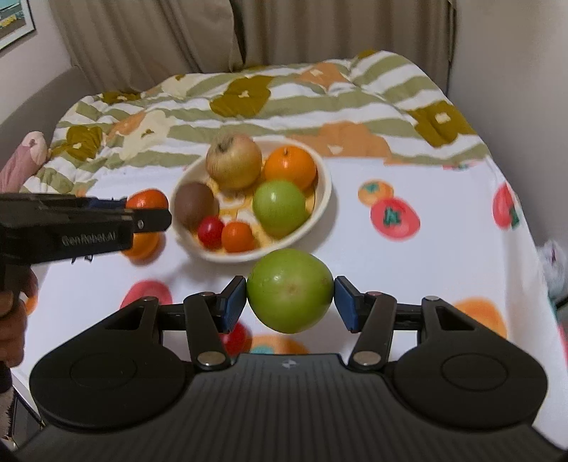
Between pixel (287, 12) and pixel (77, 214), which is further from where the shot was taken? Answer: pixel (287, 12)
Next: pixel (96, 320) or pixel (187, 40), which is closer to the camera? Answer: pixel (96, 320)
How far away does pixel (483, 185) sit from the point where this was shot? Measure in cm. Leave out the unit. Answer: 28.8
Is it the case that pixel (473, 290) is closer to the camera than pixel (322, 444)? Answer: No.
Please estimate how far pixel (322, 444) lies from pixel (77, 214). Measure in cm. Leave out the unit. Answer: 15.1
